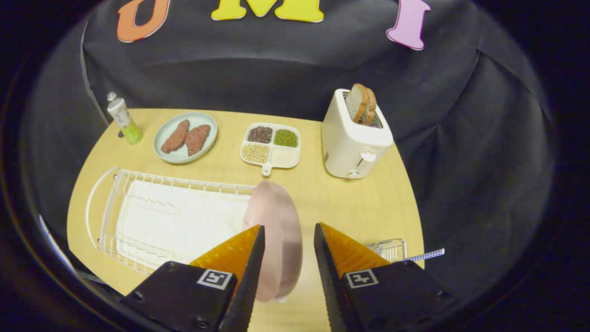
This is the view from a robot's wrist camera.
- How far off is the point at (351, 189) from the point at (379, 139)? Report lengths in inches. Leave out the unit.
= 6.9
- Tell me how much more distant the point at (224, 87) is than the point at (151, 186). Report lengths in inches. Leave out the unit.
= 7.8
- Judging from the image, how far is the point at (227, 149) from the point at (224, 87)? Report lengths in inches. Leave out the unit.
= 11.1
